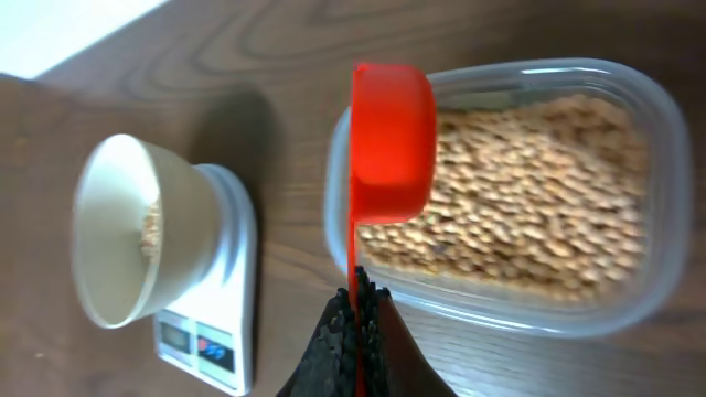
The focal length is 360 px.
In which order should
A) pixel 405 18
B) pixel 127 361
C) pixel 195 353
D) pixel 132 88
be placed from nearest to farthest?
pixel 405 18, pixel 195 353, pixel 127 361, pixel 132 88

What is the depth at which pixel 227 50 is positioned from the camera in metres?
0.403

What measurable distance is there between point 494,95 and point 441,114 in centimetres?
2.9

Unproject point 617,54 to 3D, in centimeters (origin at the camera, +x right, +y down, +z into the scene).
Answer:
(14.9, -7.9, 19.8)

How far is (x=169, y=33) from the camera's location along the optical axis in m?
0.481

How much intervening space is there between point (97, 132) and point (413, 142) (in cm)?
66.3

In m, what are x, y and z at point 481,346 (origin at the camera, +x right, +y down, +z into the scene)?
(0.084, 0.096, 0.228)

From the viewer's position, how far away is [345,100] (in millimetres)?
303

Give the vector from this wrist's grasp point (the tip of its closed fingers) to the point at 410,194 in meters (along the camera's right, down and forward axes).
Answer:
(0.019, -0.035, 0.018)

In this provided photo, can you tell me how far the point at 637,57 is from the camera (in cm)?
19.3

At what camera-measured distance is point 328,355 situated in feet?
0.229

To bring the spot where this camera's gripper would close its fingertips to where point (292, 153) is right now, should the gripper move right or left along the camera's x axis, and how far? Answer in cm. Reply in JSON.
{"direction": "left", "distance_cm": 5.3}

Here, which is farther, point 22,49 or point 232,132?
point 22,49

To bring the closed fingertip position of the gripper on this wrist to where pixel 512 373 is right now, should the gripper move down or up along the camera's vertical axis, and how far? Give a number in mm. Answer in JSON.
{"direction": "down", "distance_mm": 73}

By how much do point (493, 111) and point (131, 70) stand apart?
56.0 cm

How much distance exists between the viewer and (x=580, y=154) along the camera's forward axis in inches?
6.22

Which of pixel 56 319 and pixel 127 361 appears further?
pixel 56 319

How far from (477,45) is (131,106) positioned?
50.3 cm

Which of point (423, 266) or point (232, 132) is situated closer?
point (423, 266)

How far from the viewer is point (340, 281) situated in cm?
29.4

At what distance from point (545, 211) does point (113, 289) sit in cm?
38.0

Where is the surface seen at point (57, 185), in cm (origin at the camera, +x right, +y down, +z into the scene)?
(-56.7, -2.1, 68.9)

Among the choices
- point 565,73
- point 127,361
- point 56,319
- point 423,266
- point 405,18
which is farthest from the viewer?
point 56,319

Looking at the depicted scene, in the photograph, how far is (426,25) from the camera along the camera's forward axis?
26.5 centimetres

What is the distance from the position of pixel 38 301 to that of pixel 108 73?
481 millimetres

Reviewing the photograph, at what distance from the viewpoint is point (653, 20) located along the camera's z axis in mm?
190

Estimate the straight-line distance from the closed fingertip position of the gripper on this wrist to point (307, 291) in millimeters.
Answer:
227
